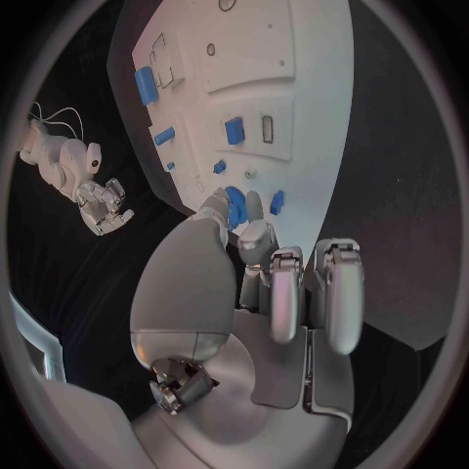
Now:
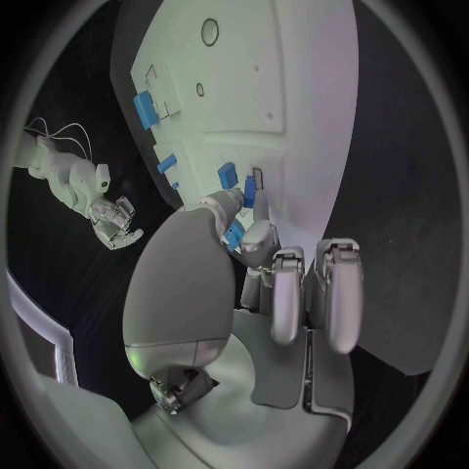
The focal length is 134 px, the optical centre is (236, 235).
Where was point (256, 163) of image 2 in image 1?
[266, 111]
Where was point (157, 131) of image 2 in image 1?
[154, 110]
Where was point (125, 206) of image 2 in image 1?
[115, 188]
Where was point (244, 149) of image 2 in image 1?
[254, 100]
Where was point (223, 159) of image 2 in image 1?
[229, 116]
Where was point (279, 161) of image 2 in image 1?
[291, 106]
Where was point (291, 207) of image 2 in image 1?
[302, 158]
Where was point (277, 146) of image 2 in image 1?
[288, 93]
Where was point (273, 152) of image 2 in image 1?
[284, 98]
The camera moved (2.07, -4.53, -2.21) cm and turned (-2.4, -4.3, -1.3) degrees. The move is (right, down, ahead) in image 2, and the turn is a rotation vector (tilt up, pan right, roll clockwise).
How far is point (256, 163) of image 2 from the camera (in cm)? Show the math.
Same point in image 1: (266, 111)
Lens distortion: too large to triangulate
Estimated depth ~ 12.7 cm
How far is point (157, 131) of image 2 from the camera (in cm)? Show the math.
Same point in image 1: (154, 110)
Lens distortion: too large to triangulate
Estimated depth ~ 23.4 cm
